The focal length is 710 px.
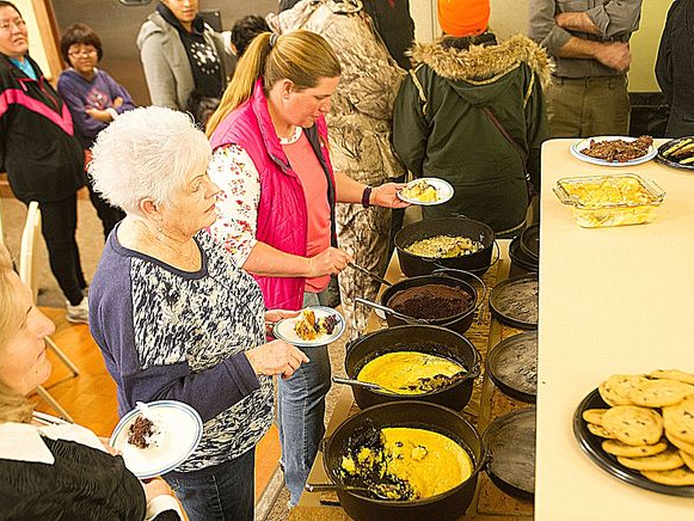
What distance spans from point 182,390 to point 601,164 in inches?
51.4

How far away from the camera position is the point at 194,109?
4115 millimetres

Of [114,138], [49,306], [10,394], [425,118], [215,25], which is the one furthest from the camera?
[215,25]

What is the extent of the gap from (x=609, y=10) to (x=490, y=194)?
3.85 ft

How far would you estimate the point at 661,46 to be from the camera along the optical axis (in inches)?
126

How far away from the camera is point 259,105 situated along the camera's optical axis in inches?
83.2

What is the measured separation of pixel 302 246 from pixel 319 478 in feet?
2.69

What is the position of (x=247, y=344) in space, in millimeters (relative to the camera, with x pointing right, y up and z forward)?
(-245, -208, 1753)

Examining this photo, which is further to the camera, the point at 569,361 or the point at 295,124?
the point at 295,124

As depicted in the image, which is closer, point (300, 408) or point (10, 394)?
point (10, 394)

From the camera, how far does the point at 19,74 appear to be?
3.64 meters

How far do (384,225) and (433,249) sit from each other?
98cm

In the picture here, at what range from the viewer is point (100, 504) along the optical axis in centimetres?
117

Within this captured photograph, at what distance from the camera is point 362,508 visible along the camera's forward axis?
135 cm

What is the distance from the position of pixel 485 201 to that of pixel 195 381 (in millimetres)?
1717

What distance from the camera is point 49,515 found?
3.59 feet

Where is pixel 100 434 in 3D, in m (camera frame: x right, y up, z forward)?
(-1.10, -0.78, 3.18)

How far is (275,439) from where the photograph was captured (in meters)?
3.10

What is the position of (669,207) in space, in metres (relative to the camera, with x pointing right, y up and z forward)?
(0.79, 0.13, 1.74)

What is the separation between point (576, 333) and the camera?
131 cm

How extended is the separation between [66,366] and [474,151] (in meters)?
2.39

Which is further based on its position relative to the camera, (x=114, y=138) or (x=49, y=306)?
(x=49, y=306)

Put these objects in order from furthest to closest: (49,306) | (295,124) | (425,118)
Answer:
(49,306) → (425,118) → (295,124)
